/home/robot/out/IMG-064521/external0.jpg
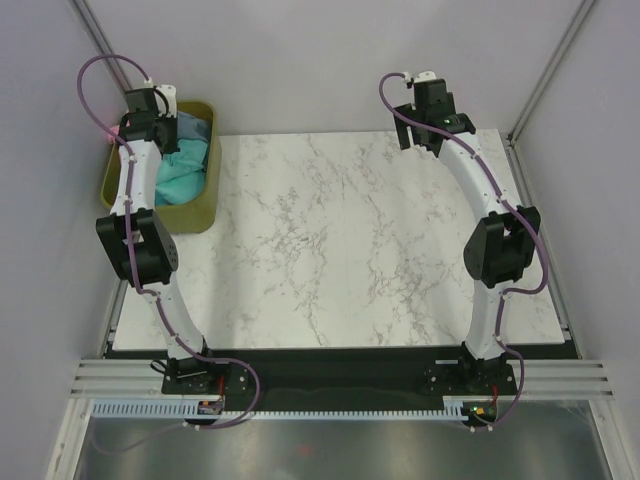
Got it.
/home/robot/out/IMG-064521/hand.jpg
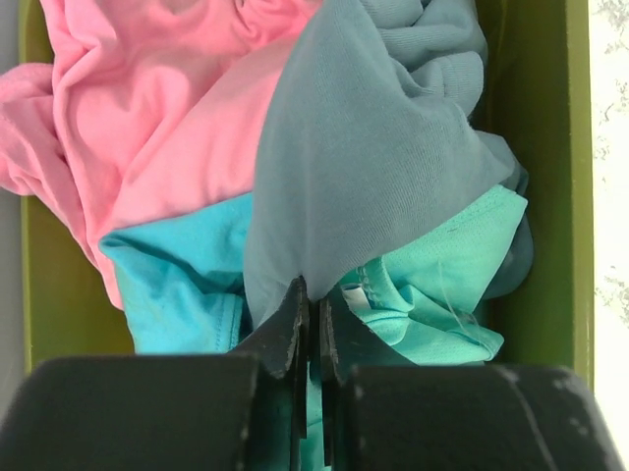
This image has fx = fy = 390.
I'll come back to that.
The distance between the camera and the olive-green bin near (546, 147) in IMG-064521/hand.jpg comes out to 17.3 centimeters.
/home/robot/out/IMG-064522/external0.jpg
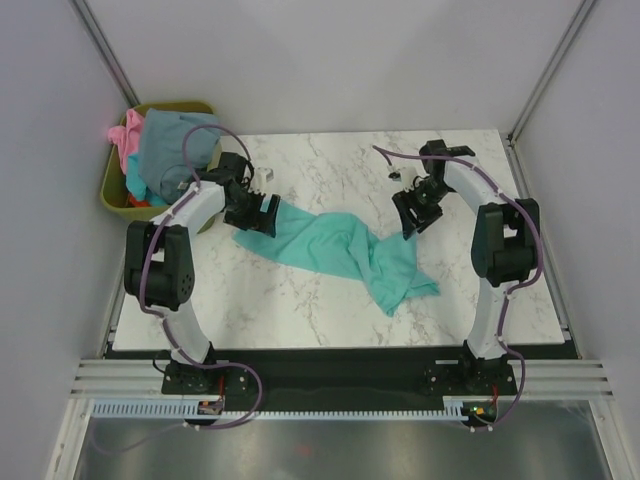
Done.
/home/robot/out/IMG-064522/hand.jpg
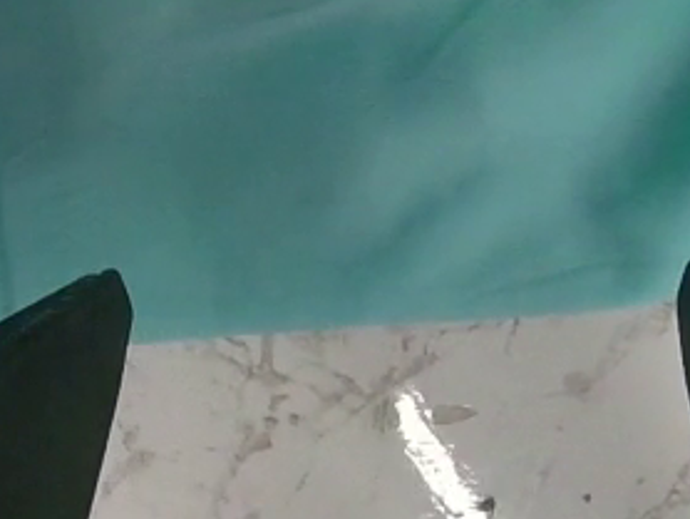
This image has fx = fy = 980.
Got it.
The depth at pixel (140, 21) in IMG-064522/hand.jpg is 17.5 centimeters.
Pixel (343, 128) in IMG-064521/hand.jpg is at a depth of 12.5 centimeters.
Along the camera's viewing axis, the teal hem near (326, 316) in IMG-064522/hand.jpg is 21.6 centimeters out.
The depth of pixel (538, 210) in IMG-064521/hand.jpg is 18.2 centimeters.
